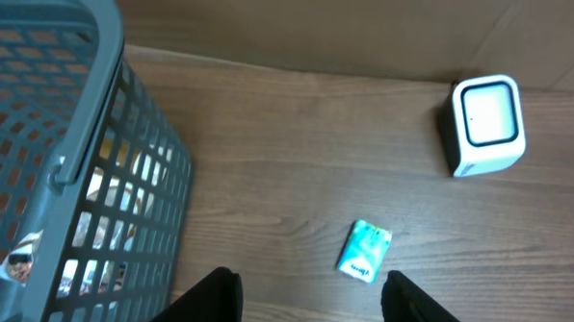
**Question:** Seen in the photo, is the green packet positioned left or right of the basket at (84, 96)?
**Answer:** right

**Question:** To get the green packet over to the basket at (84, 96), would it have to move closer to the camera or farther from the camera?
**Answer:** closer

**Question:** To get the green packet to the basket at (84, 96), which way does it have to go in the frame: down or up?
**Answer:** up

